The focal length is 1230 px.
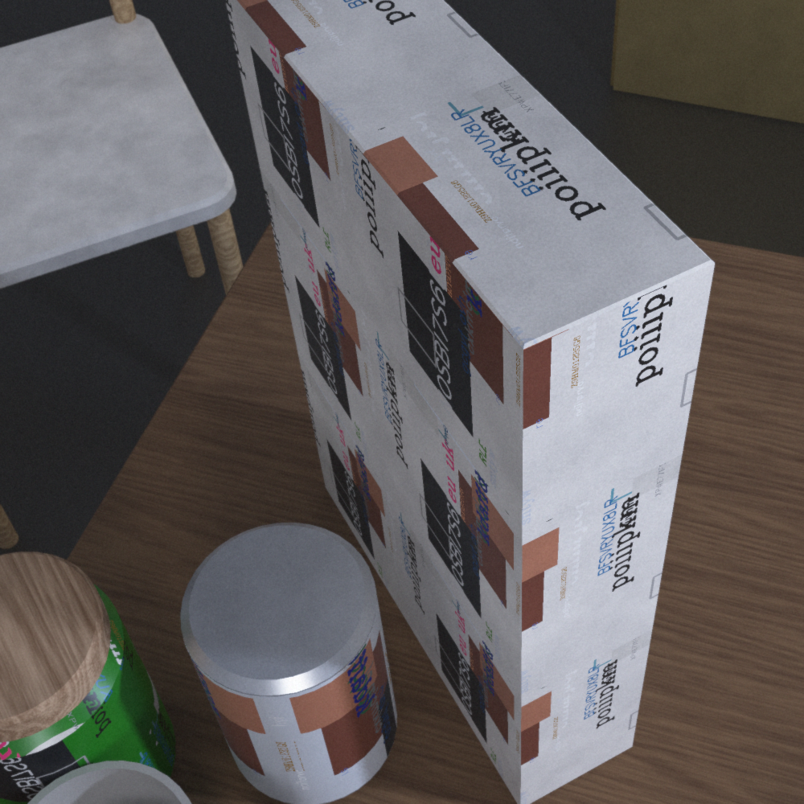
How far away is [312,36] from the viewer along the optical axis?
379 mm

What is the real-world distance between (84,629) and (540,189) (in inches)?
9.38

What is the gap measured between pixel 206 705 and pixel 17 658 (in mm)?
130

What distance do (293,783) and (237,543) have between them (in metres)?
0.104

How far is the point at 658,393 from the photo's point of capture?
0.335 meters

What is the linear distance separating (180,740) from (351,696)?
120 millimetres

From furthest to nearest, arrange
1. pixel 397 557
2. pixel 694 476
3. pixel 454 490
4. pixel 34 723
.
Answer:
pixel 694 476
pixel 397 557
pixel 34 723
pixel 454 490

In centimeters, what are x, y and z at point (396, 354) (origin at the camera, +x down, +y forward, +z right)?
(-1.5, 39.6, -0.2)

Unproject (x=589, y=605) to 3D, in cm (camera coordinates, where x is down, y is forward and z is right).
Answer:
(6.8, 40.7, 6.2)

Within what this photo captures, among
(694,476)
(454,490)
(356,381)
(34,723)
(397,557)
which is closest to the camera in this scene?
(454,490)

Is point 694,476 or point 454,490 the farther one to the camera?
point 694,476

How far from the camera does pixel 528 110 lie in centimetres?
34.8

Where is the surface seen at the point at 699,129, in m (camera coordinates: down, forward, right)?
(-0.464, 2.087, 0.505)

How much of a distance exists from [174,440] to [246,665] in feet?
0.762

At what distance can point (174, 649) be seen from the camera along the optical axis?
22.51 inches

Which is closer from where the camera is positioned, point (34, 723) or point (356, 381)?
point (34, 723)

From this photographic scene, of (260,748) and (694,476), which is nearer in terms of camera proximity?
(260,748)

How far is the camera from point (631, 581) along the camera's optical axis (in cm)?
41.0

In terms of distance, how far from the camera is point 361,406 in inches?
18.64

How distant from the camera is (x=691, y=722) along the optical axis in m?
0.531

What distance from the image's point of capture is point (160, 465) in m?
0.642

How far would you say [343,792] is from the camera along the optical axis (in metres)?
0.512

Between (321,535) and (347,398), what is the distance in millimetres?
56
